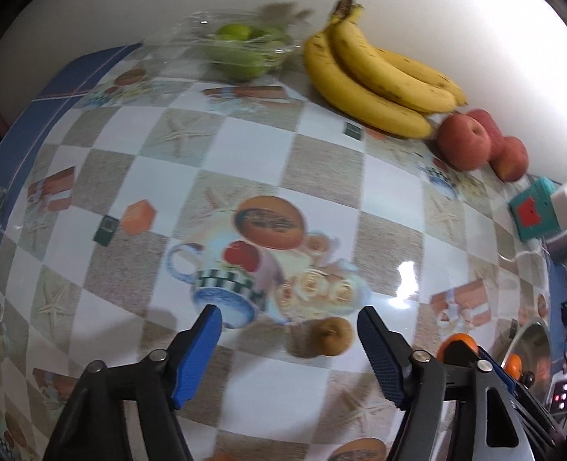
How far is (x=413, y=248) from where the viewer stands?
0.592ft

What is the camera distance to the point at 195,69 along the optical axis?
0.782ft

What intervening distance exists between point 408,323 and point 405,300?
19 millimetres

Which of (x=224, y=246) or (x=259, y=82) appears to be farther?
(x=259, y=82)

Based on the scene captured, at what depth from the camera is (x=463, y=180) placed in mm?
230

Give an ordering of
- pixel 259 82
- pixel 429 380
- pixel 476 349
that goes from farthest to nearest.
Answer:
1. pixel 259 82
2. pixel 476 349
3. pixel 429 380

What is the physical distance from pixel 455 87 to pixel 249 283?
0.33 m

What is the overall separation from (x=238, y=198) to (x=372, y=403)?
0.19m

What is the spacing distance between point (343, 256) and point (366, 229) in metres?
0.03

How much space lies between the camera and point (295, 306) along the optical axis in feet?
0.51

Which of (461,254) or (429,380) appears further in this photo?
(461,254)

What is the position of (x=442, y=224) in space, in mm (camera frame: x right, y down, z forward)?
(157, -8, 196)

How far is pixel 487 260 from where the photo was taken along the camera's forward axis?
192mm

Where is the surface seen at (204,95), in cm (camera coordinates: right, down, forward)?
(-8.5, -14.6, 21.5)

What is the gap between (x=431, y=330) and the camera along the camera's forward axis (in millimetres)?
158

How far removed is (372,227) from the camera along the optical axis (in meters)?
0.18

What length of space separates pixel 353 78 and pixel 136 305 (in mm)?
287

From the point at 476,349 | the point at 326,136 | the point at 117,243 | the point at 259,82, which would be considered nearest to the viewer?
the point at 476,349

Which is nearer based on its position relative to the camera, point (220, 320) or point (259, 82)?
point (220, 320)

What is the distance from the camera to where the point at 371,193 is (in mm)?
193

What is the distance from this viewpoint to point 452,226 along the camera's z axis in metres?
0.20

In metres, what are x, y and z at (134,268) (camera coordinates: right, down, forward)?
(-0.110, 0.026, 0.147)

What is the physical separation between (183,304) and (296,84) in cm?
26.1
